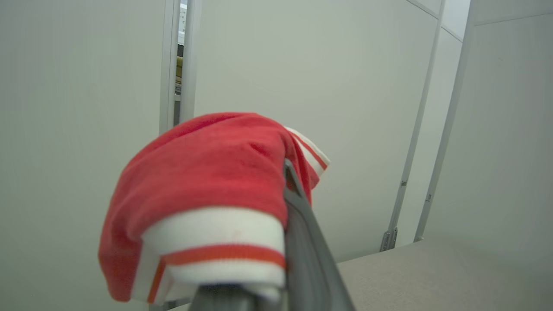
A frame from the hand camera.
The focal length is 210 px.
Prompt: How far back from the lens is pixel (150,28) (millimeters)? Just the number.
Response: 455

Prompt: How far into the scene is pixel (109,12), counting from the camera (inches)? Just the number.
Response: 16.3

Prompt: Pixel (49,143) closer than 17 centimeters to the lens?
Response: no

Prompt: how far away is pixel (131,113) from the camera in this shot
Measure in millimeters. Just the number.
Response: 477

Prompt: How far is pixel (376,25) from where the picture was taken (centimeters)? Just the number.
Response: 69.7

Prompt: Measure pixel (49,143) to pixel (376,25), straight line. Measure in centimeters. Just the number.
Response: 95.5

